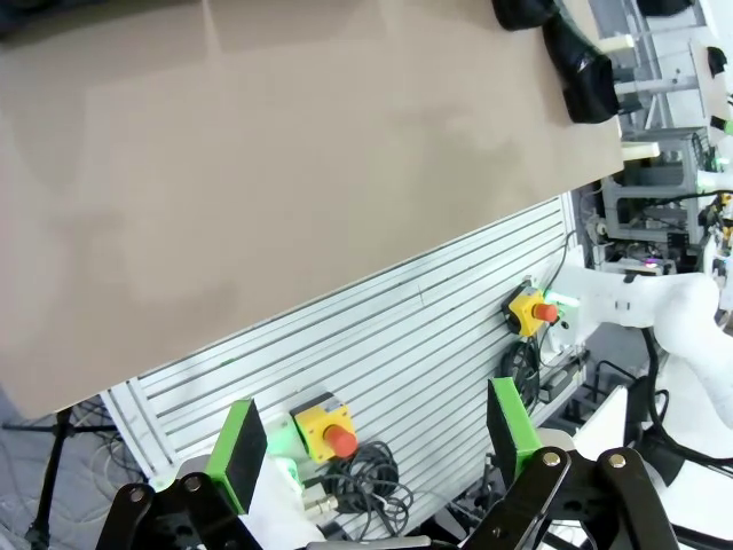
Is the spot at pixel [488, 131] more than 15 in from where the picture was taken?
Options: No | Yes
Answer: Yes
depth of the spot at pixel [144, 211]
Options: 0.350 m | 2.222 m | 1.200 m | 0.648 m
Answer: 0.350 m
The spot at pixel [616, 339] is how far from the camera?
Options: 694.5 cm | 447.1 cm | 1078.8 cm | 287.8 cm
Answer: 287.8 cm
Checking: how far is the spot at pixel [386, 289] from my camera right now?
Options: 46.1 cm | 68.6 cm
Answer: 68.6 cm
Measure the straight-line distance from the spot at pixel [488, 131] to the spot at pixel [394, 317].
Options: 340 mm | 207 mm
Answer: 340 mm
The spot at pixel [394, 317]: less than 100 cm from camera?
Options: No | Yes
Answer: Yes
